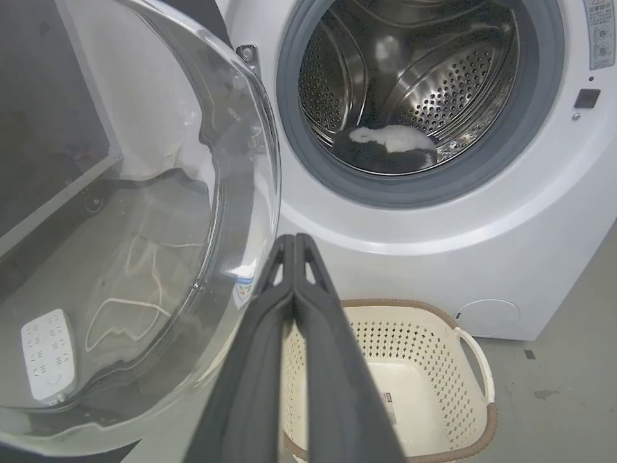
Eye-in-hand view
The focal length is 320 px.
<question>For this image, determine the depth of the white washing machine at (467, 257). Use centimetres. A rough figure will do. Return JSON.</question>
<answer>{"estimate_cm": 51}</answer>
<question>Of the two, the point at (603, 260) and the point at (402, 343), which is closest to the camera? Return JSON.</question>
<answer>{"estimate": "point at (402, 343)"}</answer>
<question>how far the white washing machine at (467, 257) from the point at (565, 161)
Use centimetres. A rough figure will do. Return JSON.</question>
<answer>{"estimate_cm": 19}</answer>
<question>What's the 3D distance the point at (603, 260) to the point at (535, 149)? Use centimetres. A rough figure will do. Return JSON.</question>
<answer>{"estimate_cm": 64}</answer>
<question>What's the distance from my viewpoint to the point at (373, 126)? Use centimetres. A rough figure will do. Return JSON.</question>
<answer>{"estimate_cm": 61}</answer>
